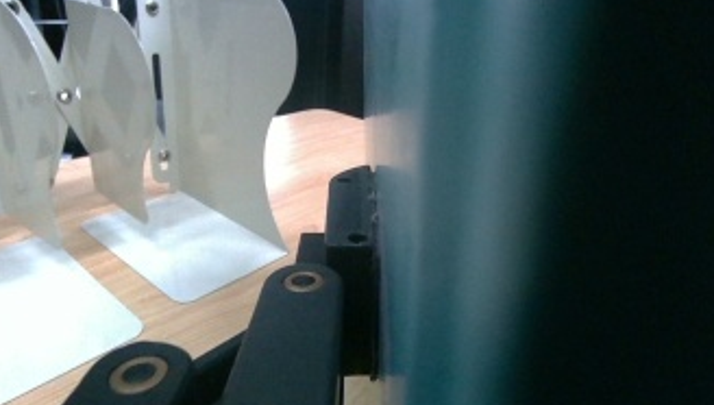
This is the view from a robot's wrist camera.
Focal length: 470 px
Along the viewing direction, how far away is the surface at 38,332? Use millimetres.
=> 243 millimetres
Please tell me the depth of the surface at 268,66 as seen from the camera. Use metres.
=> 0.29 metres
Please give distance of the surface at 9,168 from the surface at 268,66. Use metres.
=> 0.17 metres
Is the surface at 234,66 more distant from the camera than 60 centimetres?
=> no
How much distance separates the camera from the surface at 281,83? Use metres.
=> 0.29 metres
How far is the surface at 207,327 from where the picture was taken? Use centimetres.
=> 26 centimetres
